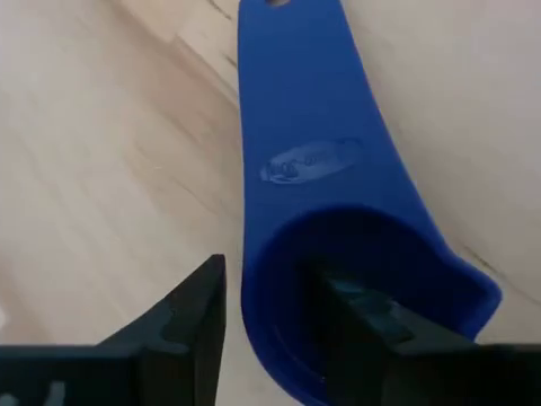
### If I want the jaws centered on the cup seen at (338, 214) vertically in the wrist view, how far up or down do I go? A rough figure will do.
2 centimeters up

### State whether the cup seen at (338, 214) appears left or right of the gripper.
right

